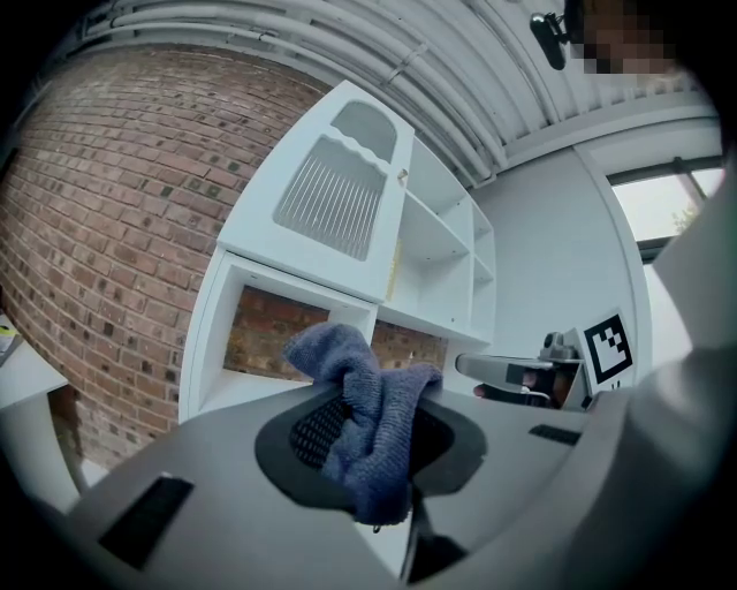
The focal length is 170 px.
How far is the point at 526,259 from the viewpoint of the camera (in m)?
0.896

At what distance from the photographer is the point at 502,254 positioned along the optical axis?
3.407 feet

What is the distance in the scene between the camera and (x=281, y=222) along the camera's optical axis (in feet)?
0.820

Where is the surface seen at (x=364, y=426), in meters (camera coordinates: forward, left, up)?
(0.082, 0.002, -0.073)

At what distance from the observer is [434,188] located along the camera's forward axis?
70.1cm

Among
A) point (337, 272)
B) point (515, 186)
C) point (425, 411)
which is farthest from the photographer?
point (515, 186)

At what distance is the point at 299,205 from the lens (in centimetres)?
27.1

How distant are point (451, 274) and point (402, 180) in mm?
425

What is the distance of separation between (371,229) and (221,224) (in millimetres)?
486

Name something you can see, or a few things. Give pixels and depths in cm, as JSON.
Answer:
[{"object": "cloth", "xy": [369, 408], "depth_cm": 8.2}]

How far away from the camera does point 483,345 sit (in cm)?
73.4

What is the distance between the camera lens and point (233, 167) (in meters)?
0.442

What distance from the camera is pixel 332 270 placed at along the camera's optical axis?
28.5 cm

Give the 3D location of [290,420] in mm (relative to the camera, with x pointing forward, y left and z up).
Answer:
(60, 32, -53)

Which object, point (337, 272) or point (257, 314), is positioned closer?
point (337, 272)

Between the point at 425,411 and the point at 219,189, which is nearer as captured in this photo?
the point at 425,411

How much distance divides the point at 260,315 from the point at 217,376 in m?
0.222

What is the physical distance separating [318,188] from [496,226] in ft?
4.645
